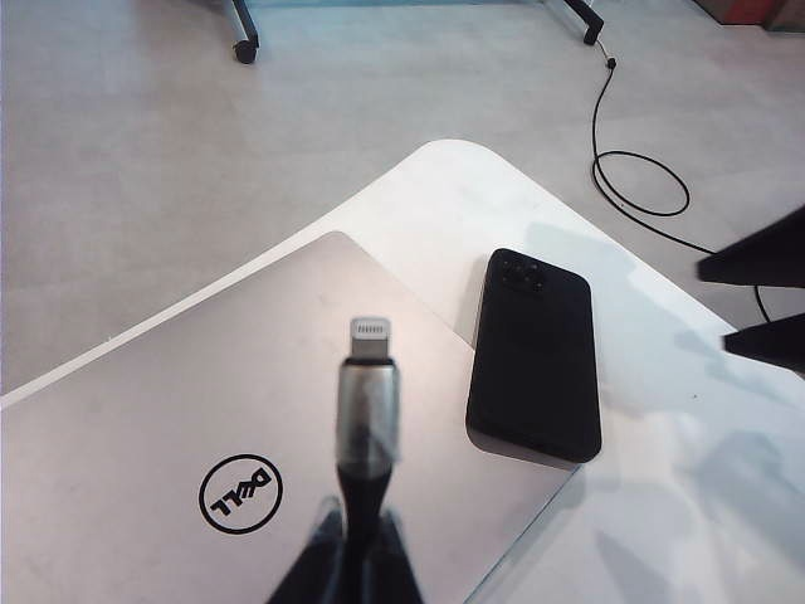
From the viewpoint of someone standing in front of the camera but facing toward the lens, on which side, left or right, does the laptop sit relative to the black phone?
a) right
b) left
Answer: a
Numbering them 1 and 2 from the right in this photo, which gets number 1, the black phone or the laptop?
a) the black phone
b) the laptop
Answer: a
